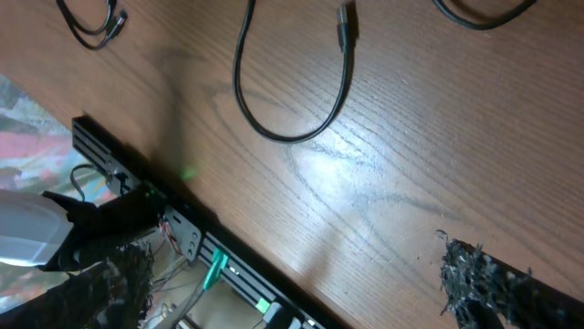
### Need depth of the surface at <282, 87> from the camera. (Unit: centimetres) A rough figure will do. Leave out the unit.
30

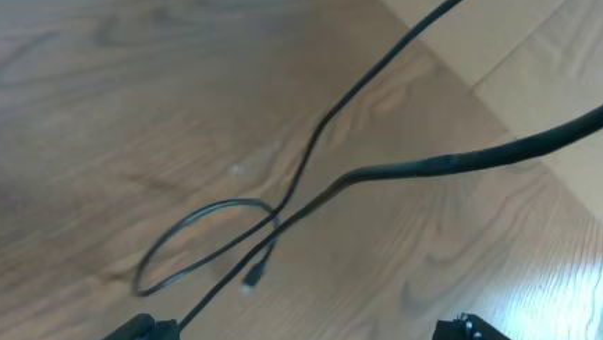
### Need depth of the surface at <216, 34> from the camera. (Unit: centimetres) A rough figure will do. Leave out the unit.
62

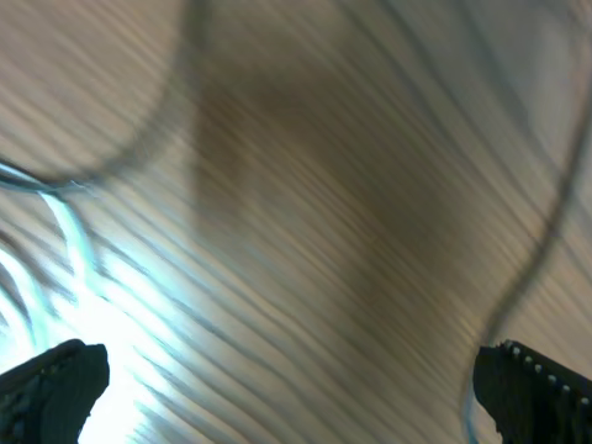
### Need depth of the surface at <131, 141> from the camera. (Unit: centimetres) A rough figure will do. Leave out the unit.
17

